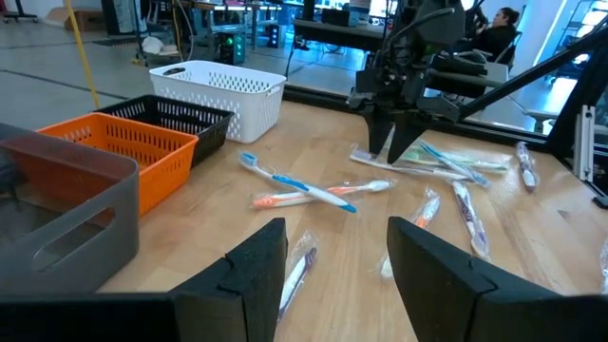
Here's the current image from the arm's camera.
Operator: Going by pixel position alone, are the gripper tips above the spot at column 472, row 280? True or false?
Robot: true
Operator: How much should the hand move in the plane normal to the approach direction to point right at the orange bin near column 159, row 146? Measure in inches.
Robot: left by 7.5 inches, down by 1.6 inches
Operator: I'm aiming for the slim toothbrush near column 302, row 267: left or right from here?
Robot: left
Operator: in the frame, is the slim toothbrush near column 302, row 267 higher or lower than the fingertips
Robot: lower
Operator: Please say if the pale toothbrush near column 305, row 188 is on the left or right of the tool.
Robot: left
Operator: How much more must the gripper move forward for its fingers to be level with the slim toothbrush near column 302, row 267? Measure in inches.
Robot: ~5.3 inches
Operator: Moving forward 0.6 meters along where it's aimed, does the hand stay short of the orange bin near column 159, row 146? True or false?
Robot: false
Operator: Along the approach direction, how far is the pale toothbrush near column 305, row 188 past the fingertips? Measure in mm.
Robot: ~243 millimeters
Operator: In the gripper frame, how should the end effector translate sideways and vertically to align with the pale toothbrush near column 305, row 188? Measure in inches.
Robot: left by 0.5 inches, down by 3.4 inches
